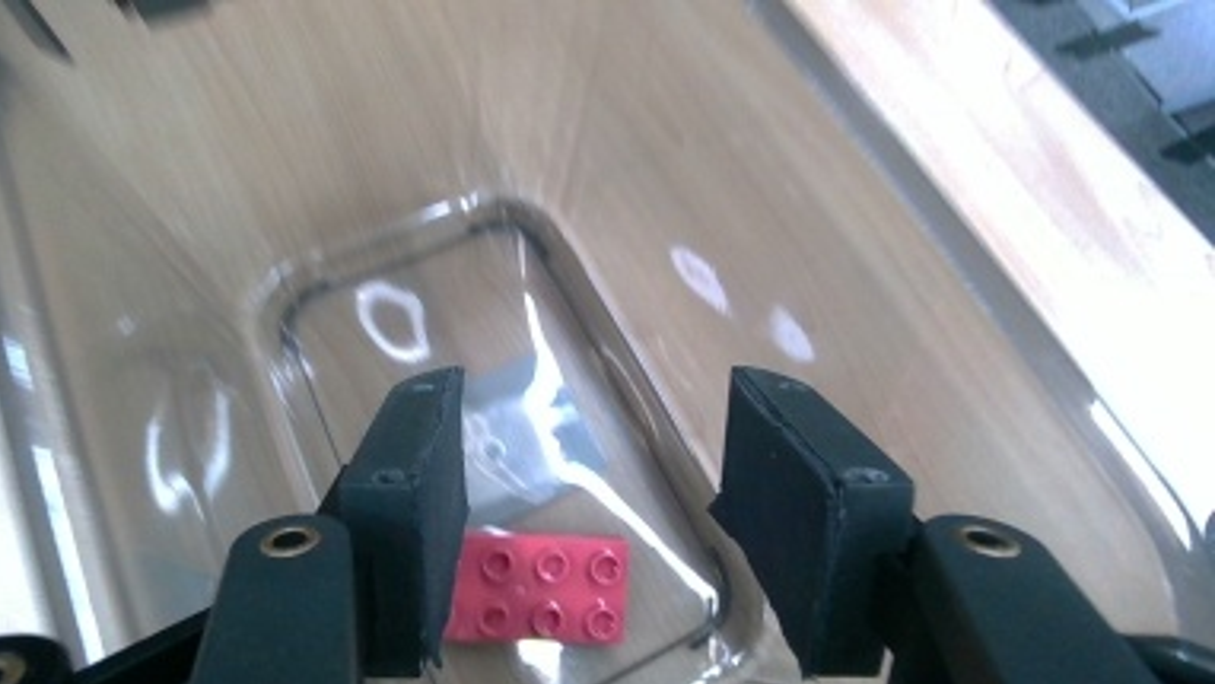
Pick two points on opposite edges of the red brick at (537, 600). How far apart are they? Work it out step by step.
Physical size ≈ 3.0 cm
Edges: (536, 636), (539, 535)
Size in the image = √((539 - 536)² + (636 - 535)²) = 101 px
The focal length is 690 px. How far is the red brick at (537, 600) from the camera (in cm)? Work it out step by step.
Depth = focal length × physical size / size in the image = 690 × 3.0 / 101 = 20.5 cm
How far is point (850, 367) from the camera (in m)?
0.26
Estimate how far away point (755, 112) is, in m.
0.30
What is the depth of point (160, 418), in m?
0.24
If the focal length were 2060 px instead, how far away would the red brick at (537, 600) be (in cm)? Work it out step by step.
Depth = focal length × physical size / size in the image = 2060 × 3.0 / 101 = 61.2 cm
